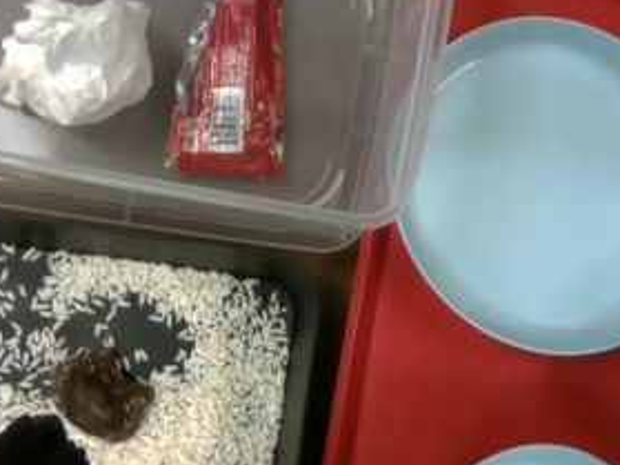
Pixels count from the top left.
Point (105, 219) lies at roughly 34.3 cm from the camera.
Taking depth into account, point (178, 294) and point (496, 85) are 20.1 cm apart.
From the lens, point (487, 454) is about 35.9 cm away.
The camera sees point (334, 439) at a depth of 34.4 cm.
